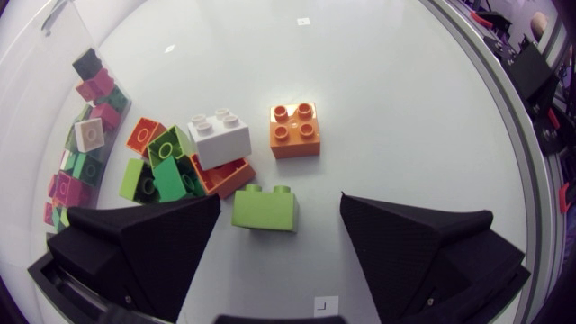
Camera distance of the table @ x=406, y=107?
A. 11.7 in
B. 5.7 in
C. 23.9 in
B

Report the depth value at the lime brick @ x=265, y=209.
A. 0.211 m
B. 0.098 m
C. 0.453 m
B

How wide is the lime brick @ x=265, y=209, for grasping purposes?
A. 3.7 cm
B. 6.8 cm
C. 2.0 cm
C

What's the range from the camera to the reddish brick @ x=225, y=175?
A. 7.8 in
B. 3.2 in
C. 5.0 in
C

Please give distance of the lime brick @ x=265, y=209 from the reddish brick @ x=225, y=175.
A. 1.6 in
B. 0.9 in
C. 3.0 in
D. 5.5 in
A

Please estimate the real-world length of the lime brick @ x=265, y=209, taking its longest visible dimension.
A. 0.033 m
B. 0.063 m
A

